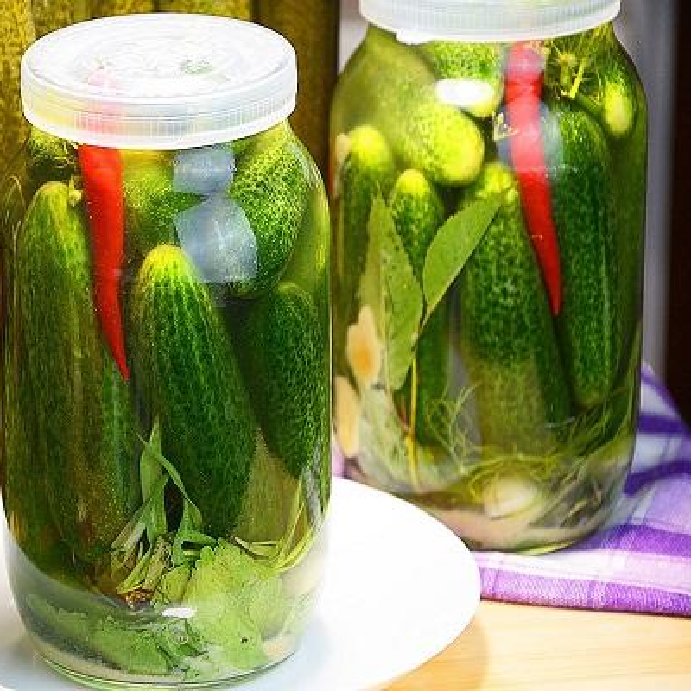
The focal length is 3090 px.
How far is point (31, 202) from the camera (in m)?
1.001
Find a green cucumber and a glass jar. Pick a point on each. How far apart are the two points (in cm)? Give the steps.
Green cucumber: pixel (69, 380), depth: about 99.5 cm
Glass jar: pixel (163, 351), depth: about 97.7 cm
Difference in the image plane: about 3.2 cm
Depth difference = 99.5 - 97.7 = 1.8 cm
Total distance = sqrt(difference in the image plane^2 + depth difference^2) = sqrt(3.2^2 + 1.8^2) = 3.7 cm
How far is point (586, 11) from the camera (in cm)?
108.3
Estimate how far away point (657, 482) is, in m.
1.204
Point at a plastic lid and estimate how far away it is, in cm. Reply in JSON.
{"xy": [159, 80], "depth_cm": 98.0}
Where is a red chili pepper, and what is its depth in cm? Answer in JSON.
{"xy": [534, 164], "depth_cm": 108.7}
